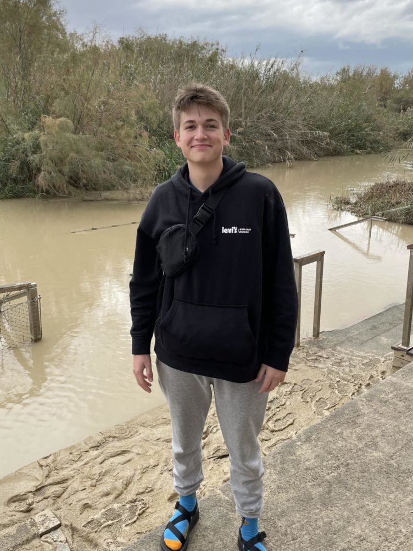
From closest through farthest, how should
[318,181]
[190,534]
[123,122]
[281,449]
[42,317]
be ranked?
[190,534]
[281,449]
[42,317]
[123,122]
[318,181]

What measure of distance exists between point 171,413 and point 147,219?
673 millimetres

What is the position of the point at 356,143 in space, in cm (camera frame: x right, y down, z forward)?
(671, -594, 2178)

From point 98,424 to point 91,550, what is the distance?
4.51 feet

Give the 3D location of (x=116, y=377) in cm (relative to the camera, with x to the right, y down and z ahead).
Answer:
(-77, 87, 416)

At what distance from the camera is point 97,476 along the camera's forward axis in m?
2.81

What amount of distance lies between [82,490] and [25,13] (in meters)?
11.4

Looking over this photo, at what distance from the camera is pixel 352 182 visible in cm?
1493

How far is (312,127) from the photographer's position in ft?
64.2

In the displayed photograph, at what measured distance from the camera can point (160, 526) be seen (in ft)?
7.08

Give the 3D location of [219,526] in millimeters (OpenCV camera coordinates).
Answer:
(49, 969, 1898)

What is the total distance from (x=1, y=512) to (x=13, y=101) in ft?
34.8

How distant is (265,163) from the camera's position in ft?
56.5

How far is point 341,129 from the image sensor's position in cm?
2091

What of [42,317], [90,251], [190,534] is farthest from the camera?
[90,251]

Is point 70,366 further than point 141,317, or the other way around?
point 70,366

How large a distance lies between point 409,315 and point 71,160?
8279 mm

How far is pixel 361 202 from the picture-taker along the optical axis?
1151cm

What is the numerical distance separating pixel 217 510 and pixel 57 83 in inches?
418

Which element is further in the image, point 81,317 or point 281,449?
point 81,317

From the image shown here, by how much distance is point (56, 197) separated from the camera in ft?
36.3

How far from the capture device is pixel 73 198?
1103 cm

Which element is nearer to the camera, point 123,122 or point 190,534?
point 190,534
